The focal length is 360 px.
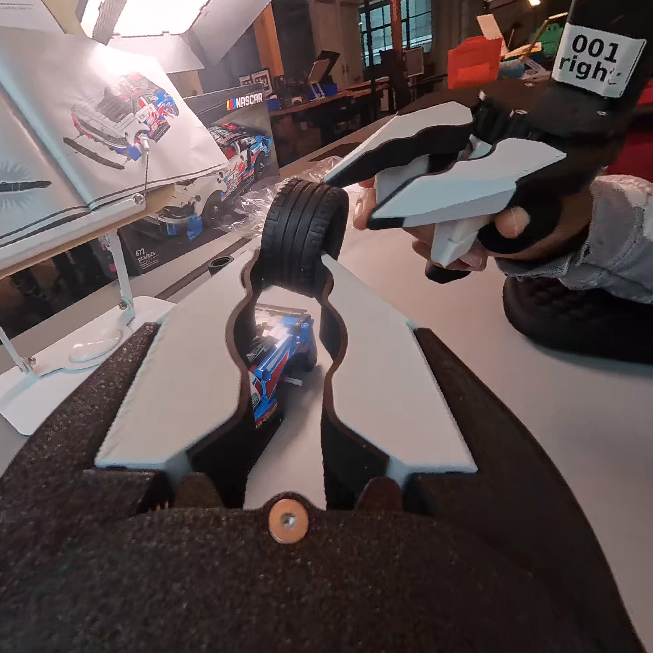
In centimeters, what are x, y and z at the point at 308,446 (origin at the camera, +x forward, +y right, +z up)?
(28.5, -1.6, -9.0)

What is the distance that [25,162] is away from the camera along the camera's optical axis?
0.971 ft

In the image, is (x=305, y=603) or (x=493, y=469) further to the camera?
(x=493, y=469)

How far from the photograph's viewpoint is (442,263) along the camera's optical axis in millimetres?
195

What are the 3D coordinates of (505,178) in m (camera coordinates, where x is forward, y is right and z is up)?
(0.155, 0.075, 0.064)

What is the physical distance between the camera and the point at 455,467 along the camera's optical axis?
6.9 centimetres

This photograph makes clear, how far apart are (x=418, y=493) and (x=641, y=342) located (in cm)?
32.3

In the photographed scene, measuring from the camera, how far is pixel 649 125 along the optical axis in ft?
2.834

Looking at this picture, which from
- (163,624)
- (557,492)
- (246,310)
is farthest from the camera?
(246,310)

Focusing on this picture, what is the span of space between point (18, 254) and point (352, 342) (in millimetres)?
353

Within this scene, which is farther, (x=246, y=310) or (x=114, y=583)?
(x=246, y=310)

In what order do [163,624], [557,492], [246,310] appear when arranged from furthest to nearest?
1. [246,310]
2. [557,492]
3. [163,624]

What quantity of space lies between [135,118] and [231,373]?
1.541ft

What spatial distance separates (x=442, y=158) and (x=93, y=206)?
336 mm

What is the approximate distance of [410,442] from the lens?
7.1 cm

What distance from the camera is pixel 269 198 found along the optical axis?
662mm

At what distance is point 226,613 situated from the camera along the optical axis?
4.6 centimetres

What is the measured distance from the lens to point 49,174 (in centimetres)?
30.9

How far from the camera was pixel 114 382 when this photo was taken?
0.075m

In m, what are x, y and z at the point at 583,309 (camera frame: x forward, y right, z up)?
(0.332, 0.218, 0.018)

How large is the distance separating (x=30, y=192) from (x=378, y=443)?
394 millimetres

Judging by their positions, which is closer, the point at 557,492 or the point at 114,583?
the point at 114,583

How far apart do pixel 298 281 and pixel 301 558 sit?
3.76 inches
